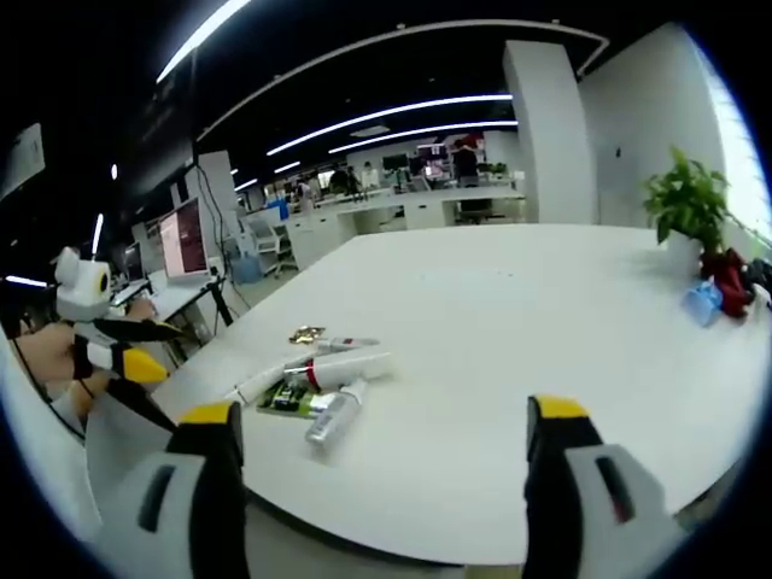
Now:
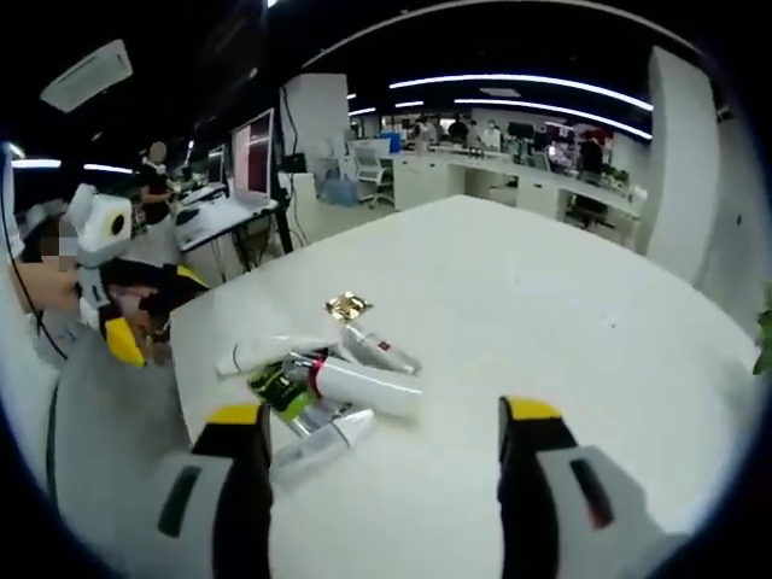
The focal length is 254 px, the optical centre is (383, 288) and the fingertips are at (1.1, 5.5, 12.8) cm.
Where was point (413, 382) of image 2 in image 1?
[381, 350]
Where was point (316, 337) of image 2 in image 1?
[295, 357]
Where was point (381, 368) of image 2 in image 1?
[355, 349]
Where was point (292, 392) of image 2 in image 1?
[297, 396]
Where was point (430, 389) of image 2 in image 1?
[393, 355]
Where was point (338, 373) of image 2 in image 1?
[328, 362]
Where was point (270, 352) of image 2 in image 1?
[267, 378]
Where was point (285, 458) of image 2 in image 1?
[319, 425]
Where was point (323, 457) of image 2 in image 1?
[345, 414]
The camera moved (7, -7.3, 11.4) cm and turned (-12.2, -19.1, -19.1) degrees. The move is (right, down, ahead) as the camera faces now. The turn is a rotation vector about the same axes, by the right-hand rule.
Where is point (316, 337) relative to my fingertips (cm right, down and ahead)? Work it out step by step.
Match in image 1: (295, 357)
Lens distortion: too large to triangulate
Estimated depth ~ 33.1 cm
Right of the camera ~ -9.1 cm
Down from the camera ~ 6.6 cm
From the fingertips = (right, down, depth) - fingertips = (-9.1, 6.6, 33.1) - (1.1, 5.5, 12.8) = (-10.2, 1.1, 20.3) cm
Would closing now pinch that exact spot? no
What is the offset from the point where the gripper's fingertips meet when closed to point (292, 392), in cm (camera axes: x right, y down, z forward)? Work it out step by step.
Match in image 1: (297, 396)
Lens distortion: significant, but it mostly cancels in the depth
Corrected for the turn = (297, 396) rotated by (12.2, 19.1, 19.1) degrees = (367, 316)
Shift in y = 316 - 392 = -76 px
Pixels from centre = 316 - 288 = 28 px
Depth = (focal length * move down - pixels from centre * move ahead) / shift = (254 * (-7.3) - 28 * 11.4) / (-76) = (-1854.2 - 319.2) / (-76) = -2173.4 / (-76) = 28.6 cm
Right of the camera ~ -11.5 cm
Down from the camera ~ 13.1 cm
From the fingertips = (right, down, depth) - fingertips = (-11.5, 13.1, 28.6) - (1.1, 5.5, 12.8) = (-12.6, 7.6, 15.8) cm
Would closing now pinch that exact spot? no
